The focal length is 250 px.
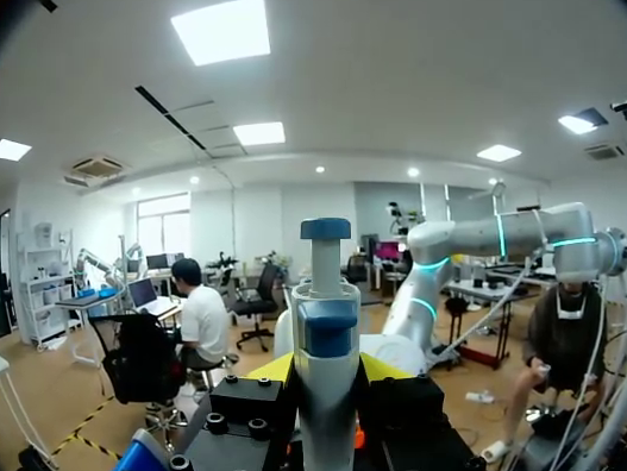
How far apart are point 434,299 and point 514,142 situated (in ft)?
12.47

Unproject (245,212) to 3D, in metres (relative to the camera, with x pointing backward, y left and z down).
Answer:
(-5.192, 1.425, -0.503)

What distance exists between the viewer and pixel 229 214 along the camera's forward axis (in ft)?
16.97

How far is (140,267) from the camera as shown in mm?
2666

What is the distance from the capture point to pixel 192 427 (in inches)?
18.68

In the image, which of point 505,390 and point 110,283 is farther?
point 110,283

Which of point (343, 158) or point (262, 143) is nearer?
point (262, 143)

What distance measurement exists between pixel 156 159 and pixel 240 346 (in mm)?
3011

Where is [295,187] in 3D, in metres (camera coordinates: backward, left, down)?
(-5.333, 0.382, -1.031)

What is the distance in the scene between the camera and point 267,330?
299.5cm

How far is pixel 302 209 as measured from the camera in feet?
17.44

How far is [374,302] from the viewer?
6.071ft

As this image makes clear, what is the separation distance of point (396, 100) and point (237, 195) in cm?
387.4

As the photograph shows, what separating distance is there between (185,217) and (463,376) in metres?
5.68

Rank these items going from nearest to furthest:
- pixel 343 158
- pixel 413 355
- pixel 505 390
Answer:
pixel 413 355
pixel 505 390
pixel 343 158

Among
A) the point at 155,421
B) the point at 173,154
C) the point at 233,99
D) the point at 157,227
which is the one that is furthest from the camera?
the point at 157,227

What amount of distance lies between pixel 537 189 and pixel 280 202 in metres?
6.39

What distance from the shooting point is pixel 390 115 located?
263.4cm

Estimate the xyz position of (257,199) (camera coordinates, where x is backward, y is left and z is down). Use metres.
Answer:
(-5.233, 1.179, -0.778)

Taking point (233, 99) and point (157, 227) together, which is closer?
point (233, 99)

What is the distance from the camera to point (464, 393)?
1447 millimetres

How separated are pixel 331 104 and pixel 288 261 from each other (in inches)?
116.52

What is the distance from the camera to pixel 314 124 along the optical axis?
9.505 feet
